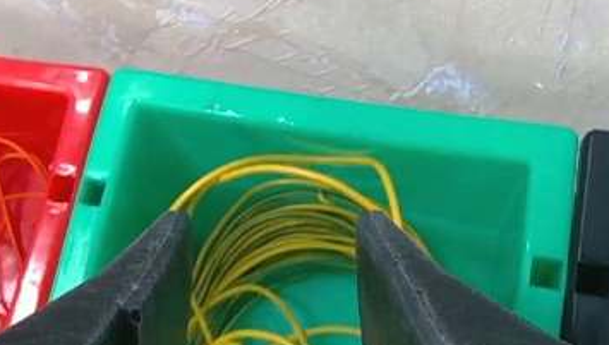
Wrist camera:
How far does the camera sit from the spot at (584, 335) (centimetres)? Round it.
16 cm
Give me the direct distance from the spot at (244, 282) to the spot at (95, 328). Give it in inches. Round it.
6 in
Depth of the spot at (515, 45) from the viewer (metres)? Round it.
0.27 m
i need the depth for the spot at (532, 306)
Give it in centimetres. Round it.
17 cm
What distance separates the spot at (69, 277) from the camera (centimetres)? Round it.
18 cm
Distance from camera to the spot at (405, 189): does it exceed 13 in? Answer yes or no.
No
